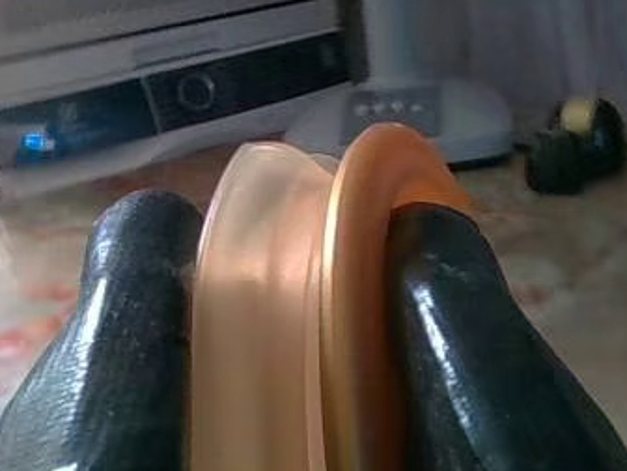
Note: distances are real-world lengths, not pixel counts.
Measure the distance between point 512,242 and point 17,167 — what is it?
658mm

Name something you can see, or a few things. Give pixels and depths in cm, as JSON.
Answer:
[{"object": "orange plate", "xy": [310, 359], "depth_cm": 7.9}]

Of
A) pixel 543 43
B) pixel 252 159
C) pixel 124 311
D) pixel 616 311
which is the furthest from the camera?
pixel 543 43

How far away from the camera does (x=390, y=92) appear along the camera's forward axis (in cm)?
83.2

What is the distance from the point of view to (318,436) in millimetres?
76

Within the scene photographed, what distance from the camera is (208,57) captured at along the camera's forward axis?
1028 millimetres

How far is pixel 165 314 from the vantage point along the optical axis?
0.072 meters

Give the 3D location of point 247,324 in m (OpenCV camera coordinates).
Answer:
(-0.008, 0.010, 0.084)

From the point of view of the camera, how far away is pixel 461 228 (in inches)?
3.50

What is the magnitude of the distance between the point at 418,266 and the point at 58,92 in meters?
0.954

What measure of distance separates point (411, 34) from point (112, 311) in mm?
812

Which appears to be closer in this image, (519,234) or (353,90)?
(519,234)

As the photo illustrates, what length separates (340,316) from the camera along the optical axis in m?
0.078

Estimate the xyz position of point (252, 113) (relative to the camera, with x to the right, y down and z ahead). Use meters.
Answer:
(-0.084, -0.166, 1.027)

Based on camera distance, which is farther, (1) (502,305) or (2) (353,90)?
(2) (353,90)

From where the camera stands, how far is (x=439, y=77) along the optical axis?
0.873 meters

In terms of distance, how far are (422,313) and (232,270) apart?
25mm

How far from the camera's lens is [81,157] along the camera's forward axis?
0.981m
